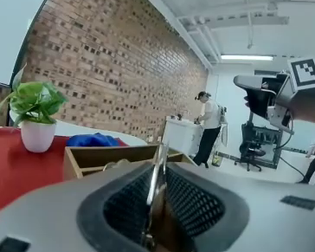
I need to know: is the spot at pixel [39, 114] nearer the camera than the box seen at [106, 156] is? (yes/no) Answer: No.
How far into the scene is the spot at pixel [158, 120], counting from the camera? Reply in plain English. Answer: I'd say 3.04 m.
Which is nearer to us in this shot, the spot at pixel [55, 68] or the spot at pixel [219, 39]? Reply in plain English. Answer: The spot at pixel [55, 68] is nearer.
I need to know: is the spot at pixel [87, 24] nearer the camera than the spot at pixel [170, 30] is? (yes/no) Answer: Yes.
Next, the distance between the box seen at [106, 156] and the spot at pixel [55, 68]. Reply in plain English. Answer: My estimate is 1.60 m.
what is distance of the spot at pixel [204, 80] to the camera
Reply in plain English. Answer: 4.78 m, roughly.
